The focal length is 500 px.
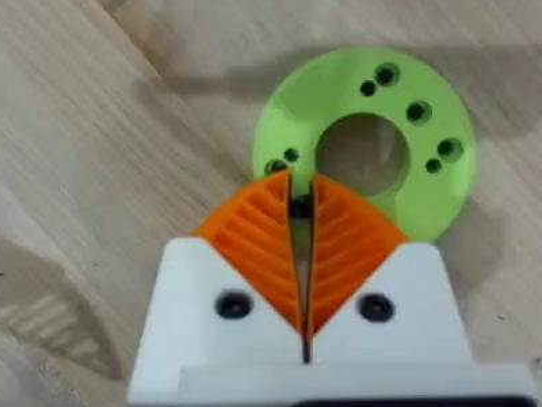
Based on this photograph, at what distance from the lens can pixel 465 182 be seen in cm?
19.0

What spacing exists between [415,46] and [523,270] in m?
0.109

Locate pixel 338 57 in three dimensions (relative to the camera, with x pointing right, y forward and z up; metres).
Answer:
(0.026, 0.188, 0.056)

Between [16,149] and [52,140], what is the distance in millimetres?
18

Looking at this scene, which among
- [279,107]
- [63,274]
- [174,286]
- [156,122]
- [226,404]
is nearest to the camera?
[226,404]

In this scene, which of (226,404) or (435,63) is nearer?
(226,404)

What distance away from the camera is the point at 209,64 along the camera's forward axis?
0.695ft

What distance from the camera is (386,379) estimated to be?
10.7 cm

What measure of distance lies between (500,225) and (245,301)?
0.128 metres

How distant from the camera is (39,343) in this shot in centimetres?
25.0

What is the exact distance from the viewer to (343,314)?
0.136m

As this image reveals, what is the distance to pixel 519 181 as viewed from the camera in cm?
20.7

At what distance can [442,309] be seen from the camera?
5.47 inches

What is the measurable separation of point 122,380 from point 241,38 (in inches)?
6.77

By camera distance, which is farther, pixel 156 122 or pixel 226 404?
pixel 156 122

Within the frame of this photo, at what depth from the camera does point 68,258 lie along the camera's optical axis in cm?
23.8

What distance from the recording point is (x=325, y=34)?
0.669ft

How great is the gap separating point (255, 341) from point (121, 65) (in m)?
0.143

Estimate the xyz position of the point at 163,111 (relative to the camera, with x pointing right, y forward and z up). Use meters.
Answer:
(-0.047, 0.218, 0.040)

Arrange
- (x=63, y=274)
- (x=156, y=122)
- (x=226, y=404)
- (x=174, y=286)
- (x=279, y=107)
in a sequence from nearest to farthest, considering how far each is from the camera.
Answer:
(x=226, y=404), (x=174, y=286), (x=279, y=107), (x=156, y=122), (x=63, y=274)

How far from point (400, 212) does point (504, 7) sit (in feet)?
0.308

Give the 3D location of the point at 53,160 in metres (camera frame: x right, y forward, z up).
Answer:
(-0.099, 0.229, 0.020)
